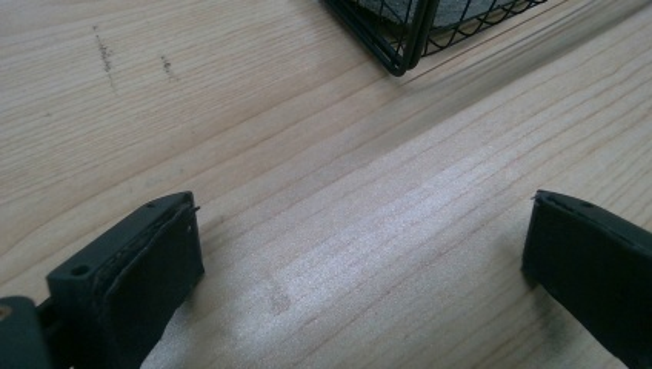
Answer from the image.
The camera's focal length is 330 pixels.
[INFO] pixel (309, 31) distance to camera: 5.5 in.
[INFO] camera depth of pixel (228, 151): 4.5 in.
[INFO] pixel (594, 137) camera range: 4.5 in.
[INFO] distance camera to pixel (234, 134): 4.6 in.
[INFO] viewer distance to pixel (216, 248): 3.9 in.
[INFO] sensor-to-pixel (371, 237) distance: 3.9 in.
